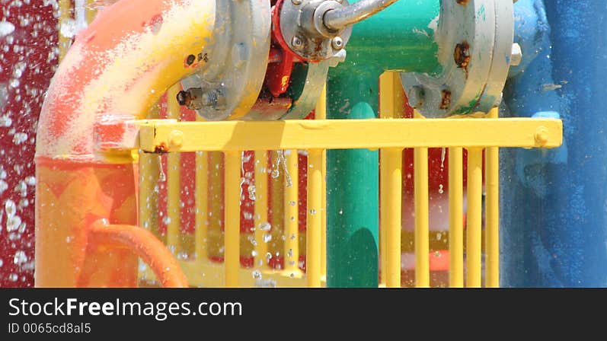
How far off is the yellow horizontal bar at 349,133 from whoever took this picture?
The depth is 180 centimeters.
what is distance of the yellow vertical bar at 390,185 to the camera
About 204 centimeters from the camera.
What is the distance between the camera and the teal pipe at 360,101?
That's 201 centimeters.
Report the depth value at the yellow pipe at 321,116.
Around 239 centimeters.
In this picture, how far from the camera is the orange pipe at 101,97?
Depth: 176 centimeters.
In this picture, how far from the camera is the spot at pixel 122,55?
Around 178 centimeters.
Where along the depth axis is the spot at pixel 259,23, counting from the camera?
About 178 centimeters from the camera.
